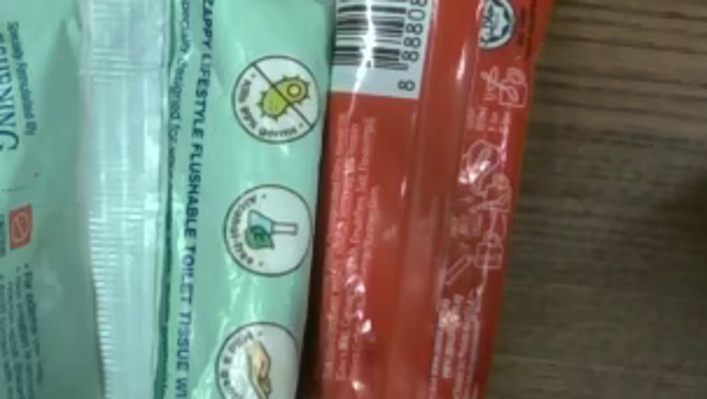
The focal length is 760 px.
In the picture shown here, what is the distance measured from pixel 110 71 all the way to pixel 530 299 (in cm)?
9.2

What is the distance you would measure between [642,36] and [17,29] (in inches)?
4.45

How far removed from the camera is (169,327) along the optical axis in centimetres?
10.7

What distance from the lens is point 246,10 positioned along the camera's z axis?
0.110m

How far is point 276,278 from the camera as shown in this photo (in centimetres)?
10.9

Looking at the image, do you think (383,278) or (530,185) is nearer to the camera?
(383,278)

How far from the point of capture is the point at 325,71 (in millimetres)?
115

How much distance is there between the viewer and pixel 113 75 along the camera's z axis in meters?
0.105

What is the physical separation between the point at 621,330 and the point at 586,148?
0.118 feet

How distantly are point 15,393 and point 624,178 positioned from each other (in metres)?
0.116

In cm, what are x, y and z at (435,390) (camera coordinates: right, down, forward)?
(1.2, 2.9, 12.1)

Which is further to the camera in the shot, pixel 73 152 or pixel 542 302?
pixel 542 302

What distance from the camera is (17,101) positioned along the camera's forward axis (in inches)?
3.94

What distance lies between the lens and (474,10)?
0.384 feet

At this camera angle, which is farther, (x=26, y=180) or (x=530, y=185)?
(x=530, y=185)

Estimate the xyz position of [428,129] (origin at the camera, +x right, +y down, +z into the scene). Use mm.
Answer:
(11, -11, 117)

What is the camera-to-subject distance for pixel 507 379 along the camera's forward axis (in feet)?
0.510

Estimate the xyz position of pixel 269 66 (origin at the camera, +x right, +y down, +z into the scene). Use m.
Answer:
(-0.013, -0.019, 0.110)

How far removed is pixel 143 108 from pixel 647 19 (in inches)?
3.86

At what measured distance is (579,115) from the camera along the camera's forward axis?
0.500 ft

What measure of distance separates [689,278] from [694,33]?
4.6 centimetres
